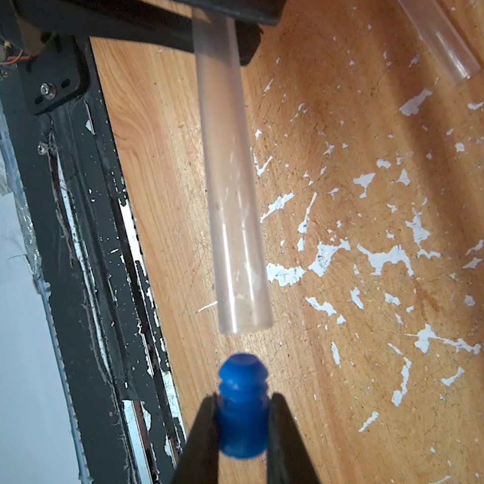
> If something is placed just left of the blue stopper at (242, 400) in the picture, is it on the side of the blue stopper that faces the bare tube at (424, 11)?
No
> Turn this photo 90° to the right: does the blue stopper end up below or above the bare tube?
Above
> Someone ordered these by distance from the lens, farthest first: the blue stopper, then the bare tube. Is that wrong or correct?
Wrong
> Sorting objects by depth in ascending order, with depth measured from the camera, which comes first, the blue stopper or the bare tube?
The blue stopper
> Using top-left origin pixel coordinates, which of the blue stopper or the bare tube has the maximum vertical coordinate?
The blue stopper
